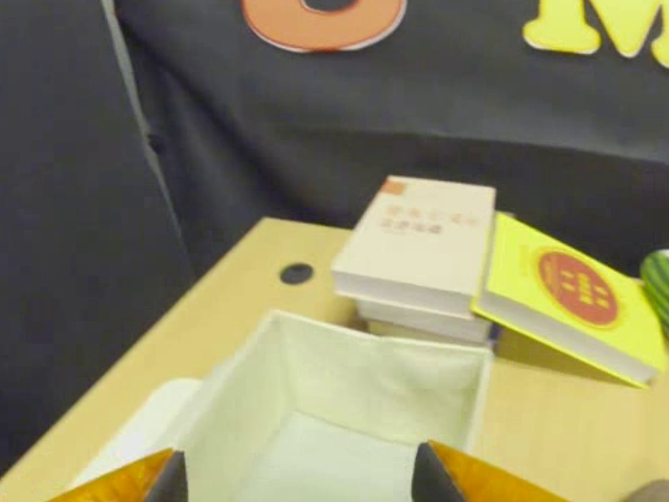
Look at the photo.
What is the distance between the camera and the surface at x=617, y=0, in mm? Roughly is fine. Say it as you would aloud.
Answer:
five hundred five millimetres
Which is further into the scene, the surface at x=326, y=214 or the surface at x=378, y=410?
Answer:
the surface at x=326, y=214
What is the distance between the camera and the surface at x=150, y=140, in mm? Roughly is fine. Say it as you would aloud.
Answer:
nine hundred thirty-three millimetres
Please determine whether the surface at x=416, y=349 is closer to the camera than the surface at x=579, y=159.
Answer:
yes
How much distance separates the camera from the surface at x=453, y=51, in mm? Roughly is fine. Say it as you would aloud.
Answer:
six hundred fifty-two millimetres
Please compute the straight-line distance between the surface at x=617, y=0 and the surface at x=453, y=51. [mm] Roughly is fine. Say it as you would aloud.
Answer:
three hundred two millimetres
